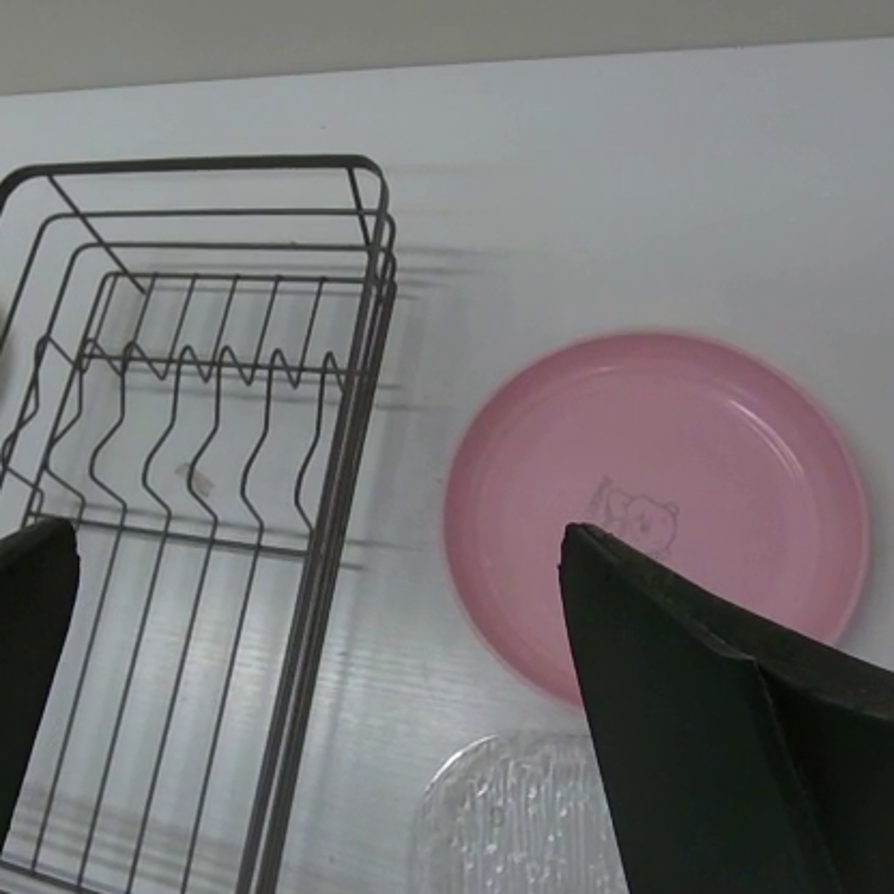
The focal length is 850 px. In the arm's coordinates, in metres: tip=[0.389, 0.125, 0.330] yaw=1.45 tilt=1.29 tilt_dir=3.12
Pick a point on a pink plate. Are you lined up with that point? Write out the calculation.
Pink plate: at (656, 508)
Going straight down, the gripper lands at: (533, 703)
Error right in the image ≈ 0.069 m
Error up in the image ≈ 0.093 m
Image right, in the arm's axes = (cos(yaw), sin(yaw)) = (cos(1.45), sin(1.45)) = (0.121, 0.993)
Image up, in the arm's axes = (-sin(yaw), cos(yaw)) = (-0.993, 0.121)
Move = error right × image right + error up × image up = 0.069 × (0.121, 0.993) + 0.093 × (-0.993, 0.121) = (-0.084, 0.080) m
Target = tip + move = (0.389, 0.125) + (-0.084, 0.080) = (0.305, 0.205) m
Distance to move = √((-0.084)² + 0.080²) = 0.116 m
Lined up (within 0.02 m)? 0.116 ≥ 0.02, so no
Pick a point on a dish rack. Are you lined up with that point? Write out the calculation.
Dish rack: at (190, 525)
Going straight down, the gripper lands at: (533, 703)
Error right in the image ≈ -0.196 m
Error up in the image ≈ 0.107 m
Image right, in the arm's axes = (cos(yaw), sin(yaw)) = (cos(1.45), sin(1.45)) = (0.121, 0.993)
Image up, in the arm's axes = (-sin(yaw), cos(yaw)) = (-0.993, 0.121)
Move = error right × image right + error up × image up = -0.196 × (0.121, 0.993) + 0.107 × (-0.993, 0.121) = (-0.130, -0.182) m
Target = tip + move = (0.389, 0.125) + (-0.130, -0.182) = (0.259, -0.057) m
Distance to move = √((-0.130)² + (-0.182)²) = 0.224 m
Lined up (within 0.02 m)? 0.224 ≥ 0.02, so no
